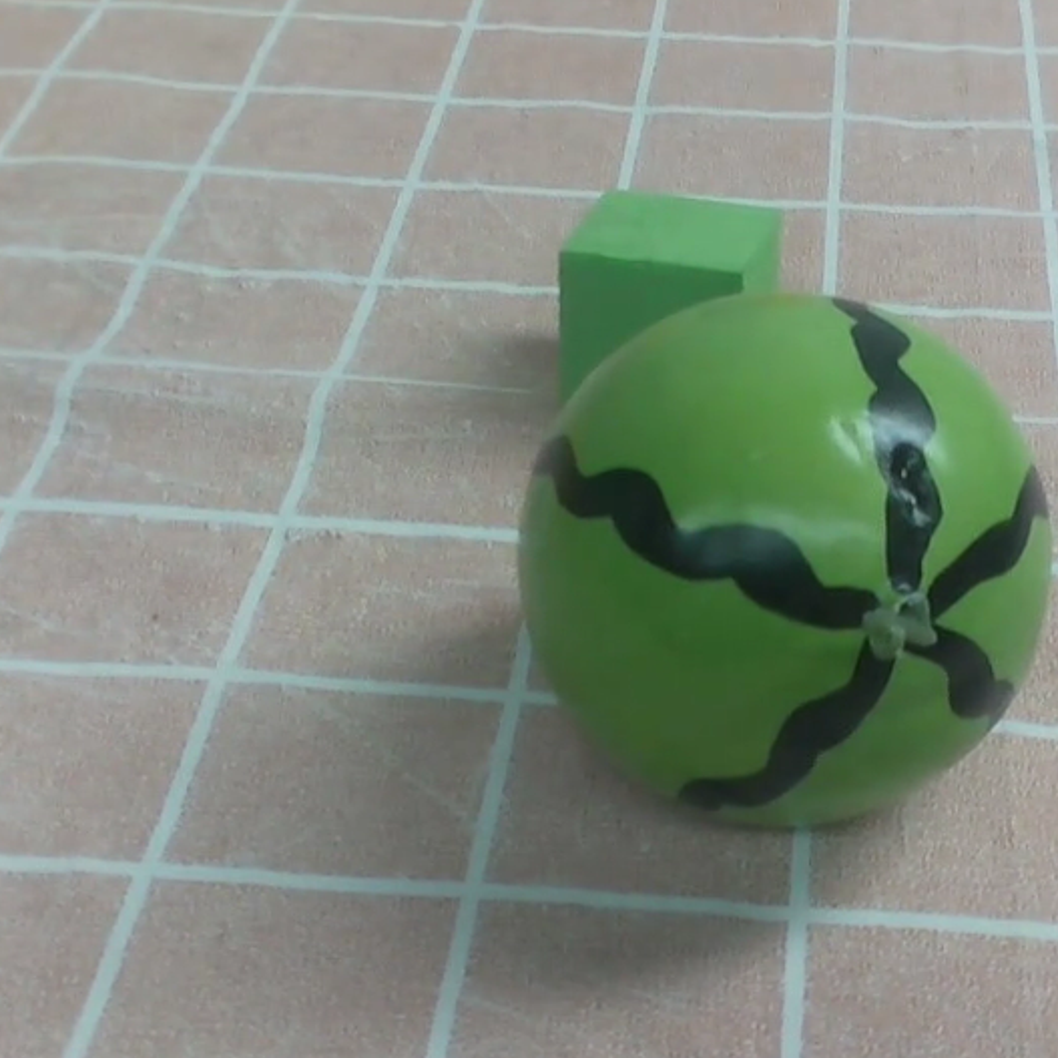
deeper of the small green cube and the green striped toy watermelon ... The small green cube
the green striped toy watermelon grip opening ... 6.3 centimetres
d(the green striped toy watermelon at (783, 516), the small green cube at (667, 251)) ... 8.7 centimetres
